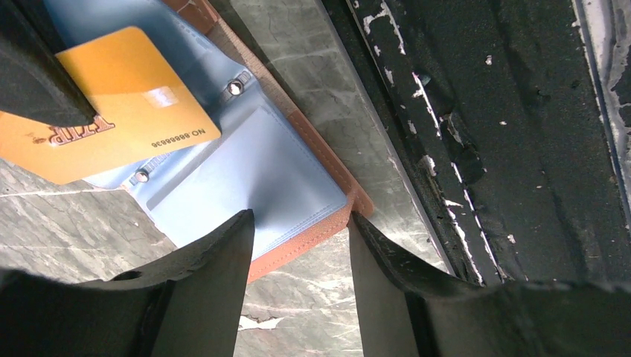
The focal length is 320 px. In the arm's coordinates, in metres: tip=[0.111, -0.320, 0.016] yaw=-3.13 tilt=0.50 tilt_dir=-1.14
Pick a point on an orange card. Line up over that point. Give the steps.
Orange card: at (126, 111)
Where the gripper would land: (301, 218)
Gap right in the picture ≈ -0.060 m
Gap up in the picture ≈ 0.052 m
Picture right, in the arm's axes = (cos(yaw), sin(yaw)) = (cos(-3.13), sin(-3.13)) = (-1.000, -0.012)
Picture up, in the arm's axes = (-sin(yaw), cos(yaw)) = (0.012, -1.000)
Move = gap right × picture right + gap up × picture up = -0.060 × (-1.000, -0.012) + 0.052 × (0.012, -1.000) = (0.061, -0.051) m
Goal = tip + move = (0.111, -0.320) + (0.061, -0.051) = (0.172, -0.371) m
Distance to move = √(0.061² + (-0.051)²) = 0.080 m
Already lined up (within 0.02 m)? 0.080 ≥ 0.02, so no
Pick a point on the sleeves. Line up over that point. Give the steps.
Sleeves: at (245, 178)
Where the gripper would land: (301, 218)
Gap right in the picture ≈ -0.024 m
Gap up in the picture ≈ 0.019 m
Picture right, in the arm's axes = (cos(yaw), sin(yaw)) = (cos(-3.13), sin(-3.13)) = (-1.000, -0.012)
Picture up, in the arm's axes = (-sin(yaw), cos(yaw)) = (0.012, -1.000)
Move = gap right × picture right + gap up × picture up = -0.024 × (-1.000, -0.012) + 0.019 × (0.012, -1.000) = (0.024, -0.019) m
Goal = tip + move = (0.111, -0.320) + (0.024, -0.019) = (0.135, -0.339) m
Distance to move = √(0.024² + (-0.019)²) = 0.031 m
Already lined up (within 0.02 m)? 0.031 ≥ 0.02, so no
